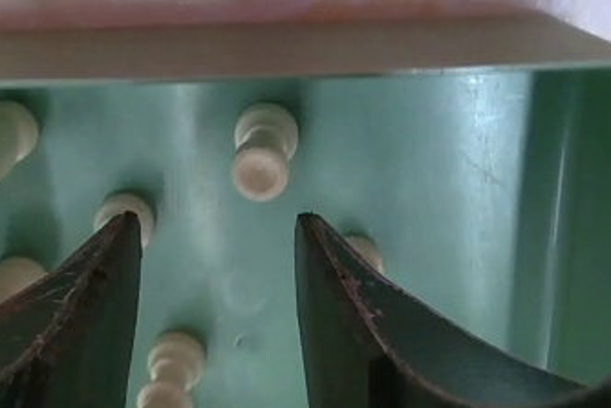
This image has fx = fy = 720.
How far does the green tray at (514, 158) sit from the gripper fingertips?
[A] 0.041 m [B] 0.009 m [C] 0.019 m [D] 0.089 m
[D]
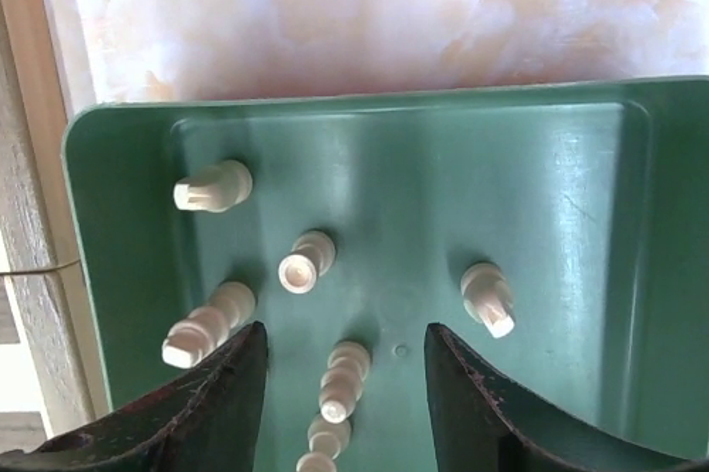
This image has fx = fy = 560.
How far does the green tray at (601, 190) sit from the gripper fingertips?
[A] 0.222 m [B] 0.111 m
[B]
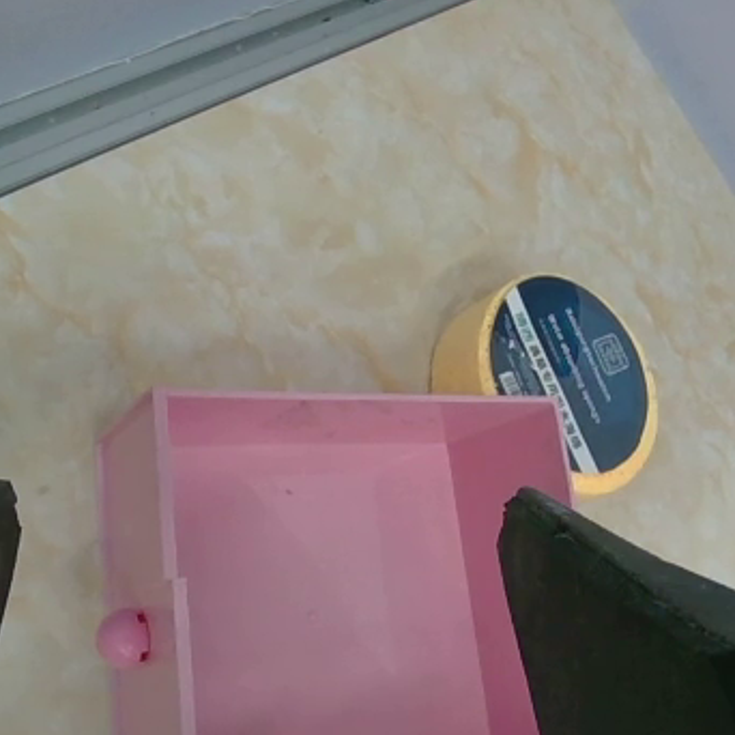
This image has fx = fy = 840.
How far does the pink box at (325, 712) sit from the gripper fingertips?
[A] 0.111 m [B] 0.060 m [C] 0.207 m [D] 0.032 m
[C]
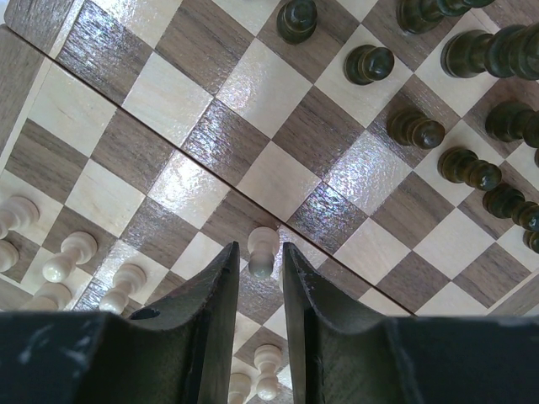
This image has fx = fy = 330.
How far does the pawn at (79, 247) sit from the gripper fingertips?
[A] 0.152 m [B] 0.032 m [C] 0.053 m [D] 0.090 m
[D]
